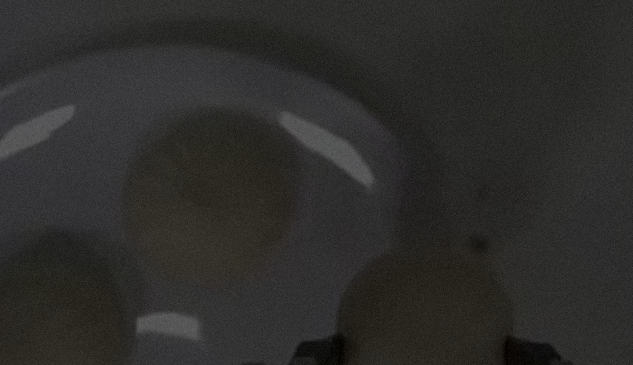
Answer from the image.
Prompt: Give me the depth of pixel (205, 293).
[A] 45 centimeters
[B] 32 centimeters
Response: [B] 32 centimeters

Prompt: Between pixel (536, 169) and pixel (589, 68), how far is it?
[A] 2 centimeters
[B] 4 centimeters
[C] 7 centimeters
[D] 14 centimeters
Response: [C] 7 centimeters

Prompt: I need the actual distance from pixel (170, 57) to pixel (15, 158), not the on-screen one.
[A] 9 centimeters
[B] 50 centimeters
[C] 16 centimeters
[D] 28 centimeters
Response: [A] 9 centimeters

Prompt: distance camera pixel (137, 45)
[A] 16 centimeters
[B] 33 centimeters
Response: [B] 33 centimeters

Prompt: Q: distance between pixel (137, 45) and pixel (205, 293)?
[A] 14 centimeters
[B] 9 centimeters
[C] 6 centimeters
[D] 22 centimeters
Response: [A] 14 centimeters

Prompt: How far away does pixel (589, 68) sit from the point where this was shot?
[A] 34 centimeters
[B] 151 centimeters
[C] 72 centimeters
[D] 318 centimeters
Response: [A] 34 centimeters

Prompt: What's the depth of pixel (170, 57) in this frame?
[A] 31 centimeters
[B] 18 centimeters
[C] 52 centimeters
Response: [A] 31 centimeters

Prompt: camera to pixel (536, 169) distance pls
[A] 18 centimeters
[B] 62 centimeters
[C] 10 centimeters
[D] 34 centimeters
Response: [D] 34 centimeters

